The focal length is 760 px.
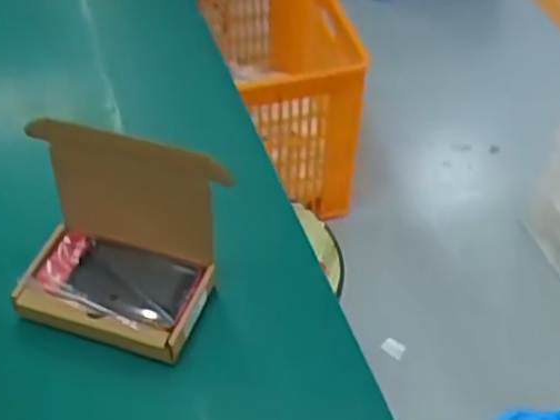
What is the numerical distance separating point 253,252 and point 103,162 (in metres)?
0.133

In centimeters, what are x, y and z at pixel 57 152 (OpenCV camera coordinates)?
(-16.9, -4.3, 57.3)

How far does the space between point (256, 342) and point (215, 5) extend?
6.274 ft

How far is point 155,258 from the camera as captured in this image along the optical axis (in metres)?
0.610

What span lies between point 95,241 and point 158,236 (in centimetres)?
5.2

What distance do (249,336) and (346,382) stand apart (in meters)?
0.093

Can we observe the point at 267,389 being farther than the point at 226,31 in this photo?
No

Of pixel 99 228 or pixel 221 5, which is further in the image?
pixel 221 5

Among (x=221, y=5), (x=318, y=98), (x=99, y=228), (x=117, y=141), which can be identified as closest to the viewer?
(x=117, y=141)

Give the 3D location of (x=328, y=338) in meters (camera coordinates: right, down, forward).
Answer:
(0.039, 0.104, 0.617)

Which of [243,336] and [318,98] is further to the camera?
[318,98]

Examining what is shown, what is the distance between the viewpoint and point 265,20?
236.5cm

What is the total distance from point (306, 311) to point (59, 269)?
0.197m

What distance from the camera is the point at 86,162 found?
22.55 inches

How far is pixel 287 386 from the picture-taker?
63.6 centimetres

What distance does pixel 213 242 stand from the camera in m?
0.581

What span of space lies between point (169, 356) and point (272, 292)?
0.096m

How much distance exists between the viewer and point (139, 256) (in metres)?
0.611

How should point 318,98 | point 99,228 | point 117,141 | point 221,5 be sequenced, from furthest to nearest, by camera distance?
point 221,5 → point 318,98 → point 99,228 → point 117,141

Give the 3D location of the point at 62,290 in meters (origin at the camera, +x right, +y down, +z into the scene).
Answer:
(-0.163, 0.060, 0.568)

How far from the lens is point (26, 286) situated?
0.567 meters

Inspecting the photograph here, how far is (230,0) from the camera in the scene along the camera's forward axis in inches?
90.94

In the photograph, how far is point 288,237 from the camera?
60.5cm
